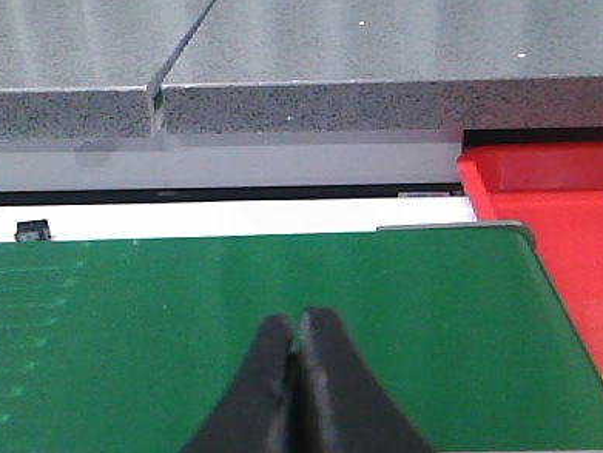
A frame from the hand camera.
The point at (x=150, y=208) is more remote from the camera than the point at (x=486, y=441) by 30.3 cm.
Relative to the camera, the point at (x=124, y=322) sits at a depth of 33.0 cm.
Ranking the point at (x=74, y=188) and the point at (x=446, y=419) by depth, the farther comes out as the point at (x=74, y=188).
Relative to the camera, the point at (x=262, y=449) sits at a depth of 7.8 cm.
